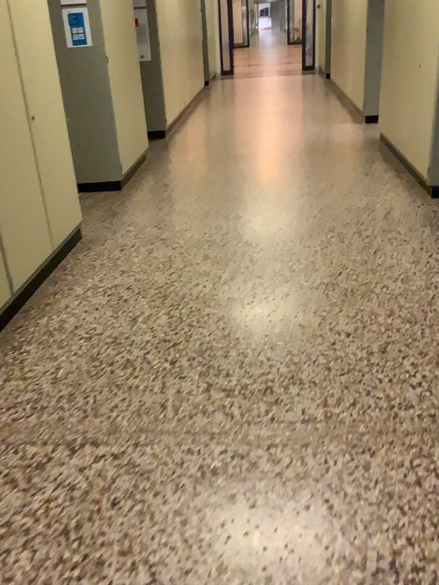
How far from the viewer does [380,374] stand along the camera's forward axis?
2568 mm

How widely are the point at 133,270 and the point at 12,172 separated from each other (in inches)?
38.3

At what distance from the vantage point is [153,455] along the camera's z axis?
2.16 meters

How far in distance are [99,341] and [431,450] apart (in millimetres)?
1614

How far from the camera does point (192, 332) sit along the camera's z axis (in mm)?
2997

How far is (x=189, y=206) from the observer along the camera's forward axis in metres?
4.97

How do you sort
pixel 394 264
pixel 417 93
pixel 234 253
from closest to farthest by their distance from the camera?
pixel 394 264, pixel 234 253, pixel 417 93

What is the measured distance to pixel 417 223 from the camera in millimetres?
4283

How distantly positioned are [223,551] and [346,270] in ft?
7.08

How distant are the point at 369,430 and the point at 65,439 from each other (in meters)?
1.14

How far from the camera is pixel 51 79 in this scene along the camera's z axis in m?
3.83

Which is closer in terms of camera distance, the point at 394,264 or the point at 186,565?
the point at 186,565

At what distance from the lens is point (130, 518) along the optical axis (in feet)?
6.22

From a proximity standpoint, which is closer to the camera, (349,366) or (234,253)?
(349,366)

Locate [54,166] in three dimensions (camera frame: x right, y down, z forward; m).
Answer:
(-1.05, -0.80, 3.77)

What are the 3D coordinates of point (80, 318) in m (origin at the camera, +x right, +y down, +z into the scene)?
(-0.75, 0.14, 3.19)

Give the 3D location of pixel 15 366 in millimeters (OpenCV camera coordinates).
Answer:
(-949, 343, 2765)

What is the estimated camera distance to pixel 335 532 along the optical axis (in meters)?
1.81

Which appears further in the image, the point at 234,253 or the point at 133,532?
the point at 234,253

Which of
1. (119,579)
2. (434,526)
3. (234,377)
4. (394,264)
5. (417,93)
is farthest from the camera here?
(417,93)

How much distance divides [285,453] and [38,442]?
0.93 metres

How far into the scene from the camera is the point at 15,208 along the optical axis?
3.16m

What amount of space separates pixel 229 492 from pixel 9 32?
2.63m
